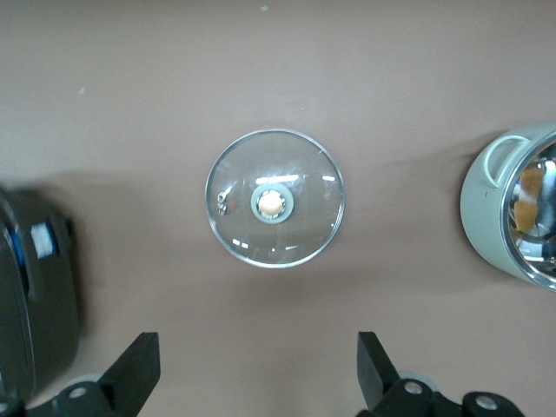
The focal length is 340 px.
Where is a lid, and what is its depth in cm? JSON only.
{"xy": [274, 198], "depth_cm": 54.4}
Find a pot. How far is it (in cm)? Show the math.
Location: (494, 225)
Endpoints: (507, 132), (507, 273)
Apparent size = 273 - 132 = 141 px
Real size ≈ 20.2 cm
Depth = focal length * real size / apparent size = 340 * 20.2 / 141 = 48.7 cm
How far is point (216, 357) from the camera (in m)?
0.629
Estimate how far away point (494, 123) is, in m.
0.547
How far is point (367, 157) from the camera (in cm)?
56.5
